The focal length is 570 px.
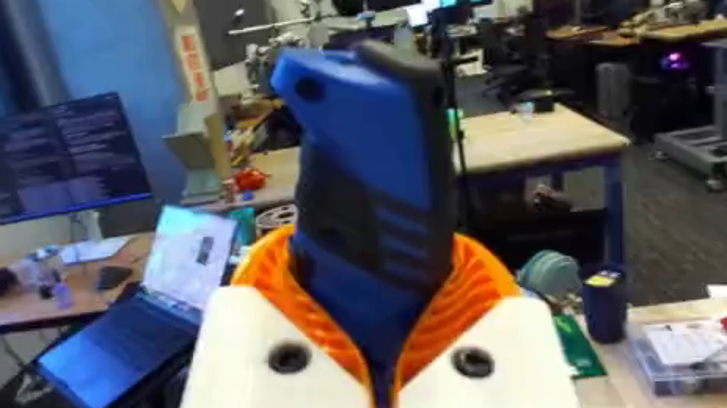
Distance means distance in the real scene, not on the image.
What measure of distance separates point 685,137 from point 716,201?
0.851 metres

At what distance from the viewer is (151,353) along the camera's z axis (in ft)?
3.493

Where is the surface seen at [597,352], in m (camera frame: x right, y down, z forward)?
(0.336, 0.214, 0.829)

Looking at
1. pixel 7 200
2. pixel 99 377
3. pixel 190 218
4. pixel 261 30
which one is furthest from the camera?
pixel 261 30

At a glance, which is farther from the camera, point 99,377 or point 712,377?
point 99,377

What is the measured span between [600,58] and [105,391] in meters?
5.629

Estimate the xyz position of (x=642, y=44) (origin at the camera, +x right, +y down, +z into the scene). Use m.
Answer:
(2.343, -1.339, 4.801)

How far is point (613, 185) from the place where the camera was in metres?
2.198

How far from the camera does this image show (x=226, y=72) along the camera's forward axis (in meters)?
5.665

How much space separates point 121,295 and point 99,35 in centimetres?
179.3

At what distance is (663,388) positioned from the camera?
725mm

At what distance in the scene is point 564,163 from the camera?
2199 millimetres

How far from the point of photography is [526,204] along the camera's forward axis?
2.716 m

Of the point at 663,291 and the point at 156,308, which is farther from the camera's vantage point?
the point at 663,291

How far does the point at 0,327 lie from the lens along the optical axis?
1585 mm

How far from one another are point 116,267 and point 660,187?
10.497 feet

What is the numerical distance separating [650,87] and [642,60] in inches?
19.77

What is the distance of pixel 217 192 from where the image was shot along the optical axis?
96.70 inches

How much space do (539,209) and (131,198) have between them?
1.731 metres

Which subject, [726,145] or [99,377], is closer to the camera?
[99,377]

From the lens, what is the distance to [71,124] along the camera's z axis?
1.880m

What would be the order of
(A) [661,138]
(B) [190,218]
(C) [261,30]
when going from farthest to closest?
(C) [261,30] → (A) [661,138] → (B) [190,218]

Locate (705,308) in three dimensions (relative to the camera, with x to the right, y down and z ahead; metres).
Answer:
(0.524, 0.160, 0.881)
